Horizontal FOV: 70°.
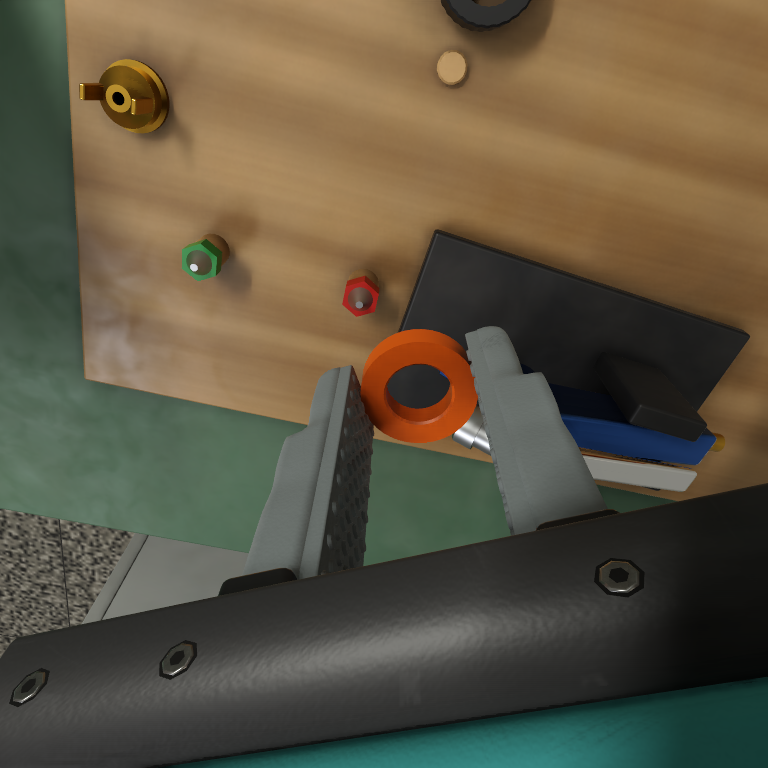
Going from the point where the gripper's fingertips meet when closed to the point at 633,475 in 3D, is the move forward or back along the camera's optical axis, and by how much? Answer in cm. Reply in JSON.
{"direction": "forward", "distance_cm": 10.9}

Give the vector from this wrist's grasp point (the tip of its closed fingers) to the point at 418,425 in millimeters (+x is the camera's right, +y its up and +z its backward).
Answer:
(0, -13, 1)

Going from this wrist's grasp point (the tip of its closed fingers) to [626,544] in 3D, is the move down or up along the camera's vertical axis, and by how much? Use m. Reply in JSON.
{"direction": "down", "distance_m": 0.019}

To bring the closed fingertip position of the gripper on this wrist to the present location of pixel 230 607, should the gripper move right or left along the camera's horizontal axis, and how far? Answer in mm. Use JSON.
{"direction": "left", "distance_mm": 29}

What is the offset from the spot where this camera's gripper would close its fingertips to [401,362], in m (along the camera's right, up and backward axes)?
(-0.005, 0.004, 0.011)

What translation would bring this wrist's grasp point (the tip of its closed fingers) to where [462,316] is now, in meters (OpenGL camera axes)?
(0.037, 0.039, -0.170)

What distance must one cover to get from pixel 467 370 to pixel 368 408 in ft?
0.095

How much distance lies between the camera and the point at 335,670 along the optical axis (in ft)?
0.185

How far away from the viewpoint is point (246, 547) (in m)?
0.456

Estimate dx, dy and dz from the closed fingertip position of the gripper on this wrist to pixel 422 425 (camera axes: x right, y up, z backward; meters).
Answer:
(0.001, -0.013, 0.001)

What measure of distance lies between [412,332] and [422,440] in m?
0.031

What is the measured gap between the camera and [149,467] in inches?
16.41

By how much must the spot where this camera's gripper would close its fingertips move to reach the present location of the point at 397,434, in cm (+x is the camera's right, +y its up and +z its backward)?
(-0.6, -1.6, -0.1)

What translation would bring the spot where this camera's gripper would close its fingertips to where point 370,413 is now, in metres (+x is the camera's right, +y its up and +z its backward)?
(-0.013, -0.010, 0.003)

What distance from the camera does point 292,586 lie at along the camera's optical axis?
0.223 feet

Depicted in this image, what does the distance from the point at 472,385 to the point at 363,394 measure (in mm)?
29

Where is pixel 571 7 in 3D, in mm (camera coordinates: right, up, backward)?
(89, 178, -257)

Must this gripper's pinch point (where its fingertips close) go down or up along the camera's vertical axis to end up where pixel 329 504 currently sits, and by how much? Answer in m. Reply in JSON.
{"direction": "down", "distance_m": 0.024}

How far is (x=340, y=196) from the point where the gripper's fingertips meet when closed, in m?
0.185

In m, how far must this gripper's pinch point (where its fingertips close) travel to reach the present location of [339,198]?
0.185
